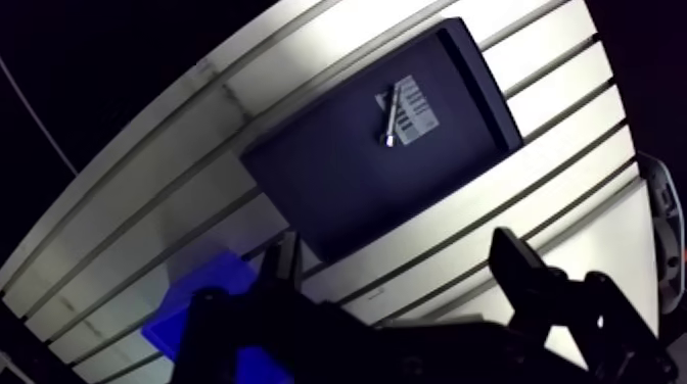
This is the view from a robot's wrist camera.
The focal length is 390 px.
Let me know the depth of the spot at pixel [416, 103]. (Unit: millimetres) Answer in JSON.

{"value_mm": 317}

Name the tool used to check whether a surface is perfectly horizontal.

A spirit level

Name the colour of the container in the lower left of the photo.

It is bright blue.

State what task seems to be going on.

Picking a metal part from a bin

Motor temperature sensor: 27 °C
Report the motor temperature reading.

The motor temperature is 27 °C.

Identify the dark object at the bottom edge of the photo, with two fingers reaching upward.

It is the robot's gripper.

